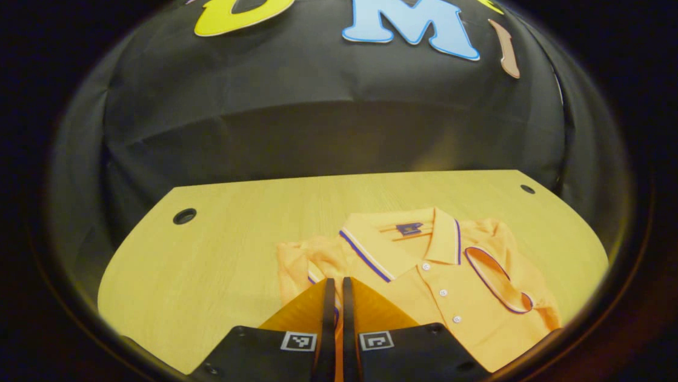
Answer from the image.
Between the orange polo shirt at [452, 285] and the wooden table at [222, 237], which is at greater depth? Format: JSON
Answer:
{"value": "wooden table"}
How far off is the wooden table at [222, 237] from the orange polo shirt at [452, 285], in cm? Format: JSON
Answer:
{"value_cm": 31.8}
Is the spot at [340, 231] nearer to the camera than the spot at [247, 126], or the other way round? Format: JSON
Answer:
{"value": "spot at [340, 231]"}
Range to the spot at [286, 112], in cm? Format: JSON
Answer:
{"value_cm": 38.0}
